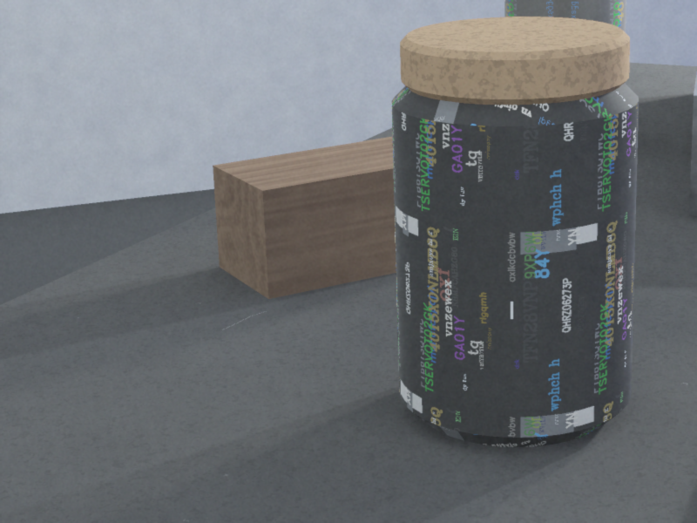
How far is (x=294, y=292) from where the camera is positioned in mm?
584

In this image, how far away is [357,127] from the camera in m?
4.383

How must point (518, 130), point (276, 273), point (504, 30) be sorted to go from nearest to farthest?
point (518, 130) → point (504, 30) → point (276, 273)

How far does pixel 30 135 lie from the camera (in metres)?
4.090

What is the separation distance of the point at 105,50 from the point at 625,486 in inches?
149.89

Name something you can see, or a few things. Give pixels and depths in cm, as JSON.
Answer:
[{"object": "jar", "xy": [515, 227], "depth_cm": 41.4}]

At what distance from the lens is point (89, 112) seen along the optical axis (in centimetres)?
412.2

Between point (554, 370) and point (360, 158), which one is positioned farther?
point (360, 158)

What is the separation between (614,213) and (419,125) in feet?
0.206

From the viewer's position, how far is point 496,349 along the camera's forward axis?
42.6cm

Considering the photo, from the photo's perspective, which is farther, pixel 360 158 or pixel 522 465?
pixel 360 158

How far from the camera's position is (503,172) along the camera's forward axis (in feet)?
1.343

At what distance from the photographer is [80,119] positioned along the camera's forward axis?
4.120 m

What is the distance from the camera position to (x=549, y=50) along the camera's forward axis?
404 millimetres

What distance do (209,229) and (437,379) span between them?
25.7cm

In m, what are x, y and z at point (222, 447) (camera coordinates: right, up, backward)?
(-0.039, -0.058, -0.449)

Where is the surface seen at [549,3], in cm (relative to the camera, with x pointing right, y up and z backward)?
(10.7, 13.8, -77.3)

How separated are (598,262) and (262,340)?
15.6cm
